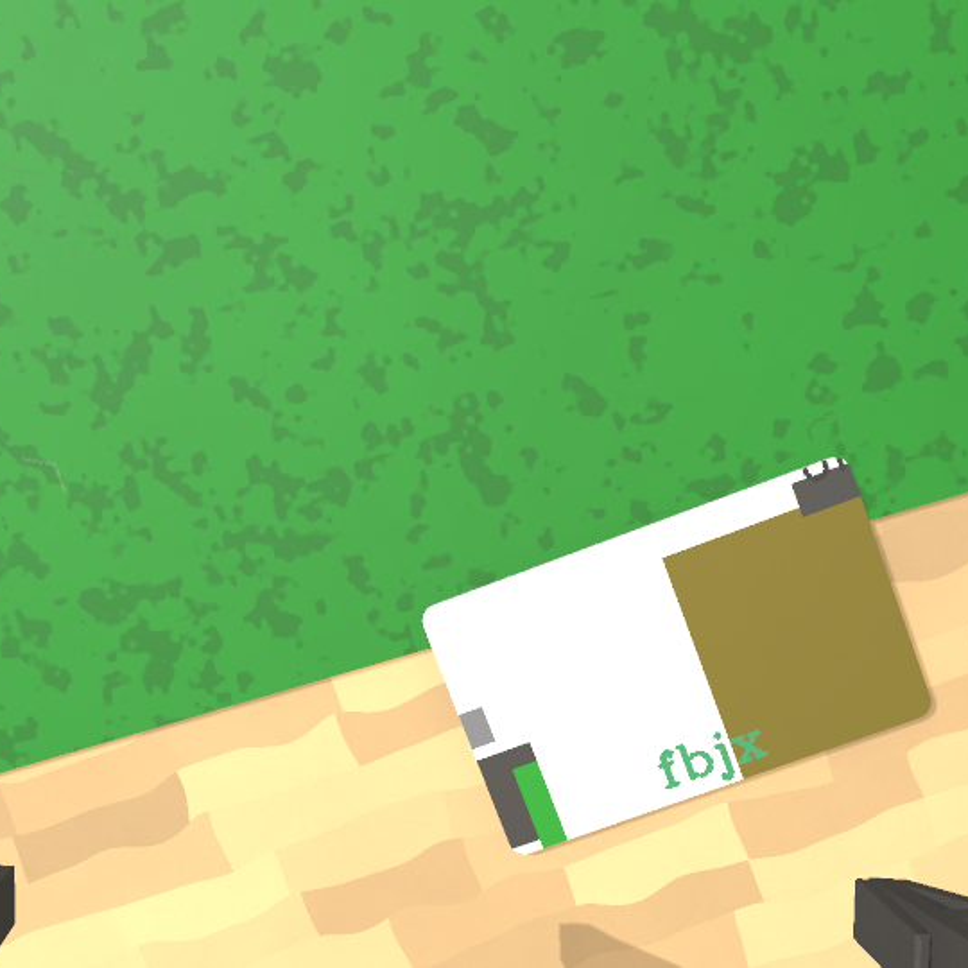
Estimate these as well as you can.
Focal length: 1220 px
Prompt: What is the projected distance from the fingertips to the card along the approach direction, in millimetres? Answer in JSON.
Response: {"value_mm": 94}

Prompt: Could you tell me the side and height adjustment to line the gripper up with the spot at column 112, row 267, in millimetres? Answer in JSON. Count right and up as positive.
Response: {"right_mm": -55, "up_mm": 86}

Prompt: In the gripper's frame, where vertically is the card compared with the gripper's line of pointing, in millimetres? Answer in JSON. Use signs: + is up.
Response: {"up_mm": 11}

Prompt: Estimate how much forward motion is left before the fingertips draw level with the spot at column 112, row 267. Measure in millimetres. Answer in JSON.
Response: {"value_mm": 93}

Prompt: Work out how far left or right the card is from the claw. Measure in millimetres. Answer in JSON. Positive means right.
Response: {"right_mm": 54}

